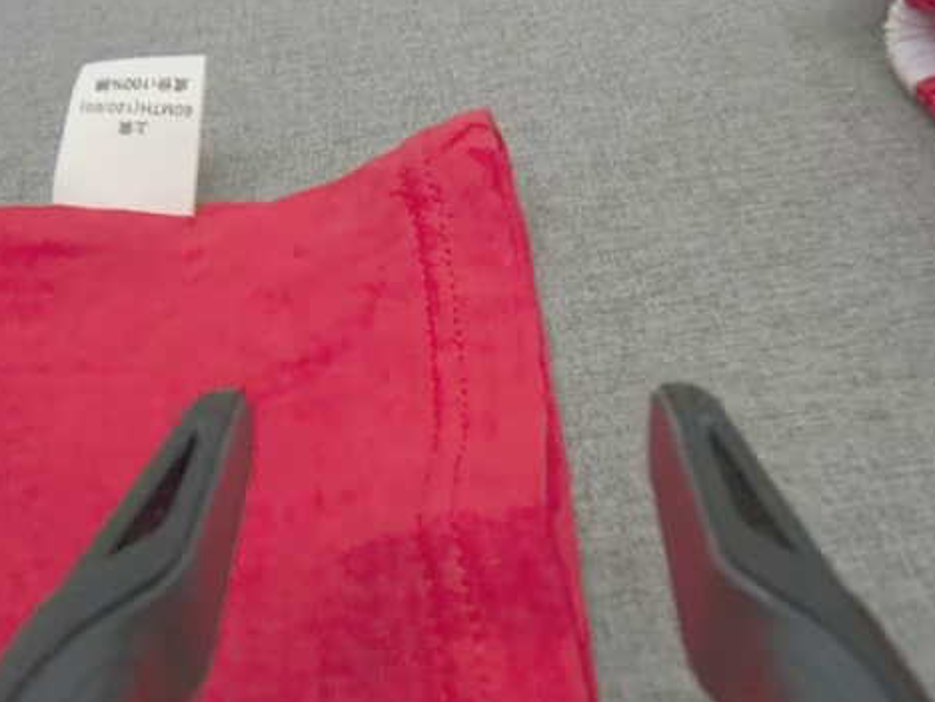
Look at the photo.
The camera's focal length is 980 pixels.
<question>camera to the white label @ [130, 117] distance pls</question>
<answer>Roughly 7.2 inches</answer>
<question>Would a ruler show the white label @ [130, 117] as wider than 2 inches? (yes/no)</question>
<answer>No</answer>
